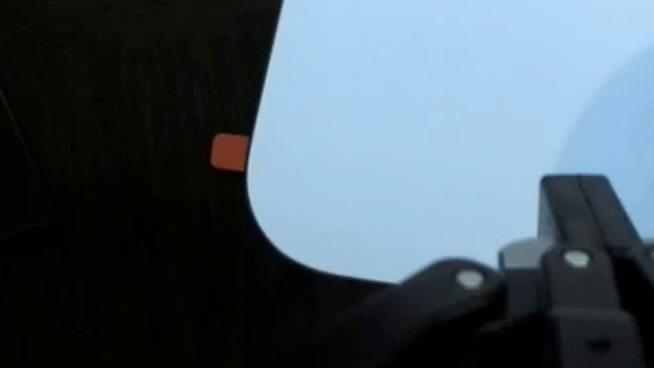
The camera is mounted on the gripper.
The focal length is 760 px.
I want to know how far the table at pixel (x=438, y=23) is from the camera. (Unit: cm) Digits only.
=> 30.6
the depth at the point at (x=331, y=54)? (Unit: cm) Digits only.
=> 30.2
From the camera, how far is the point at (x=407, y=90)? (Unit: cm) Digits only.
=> 30.7
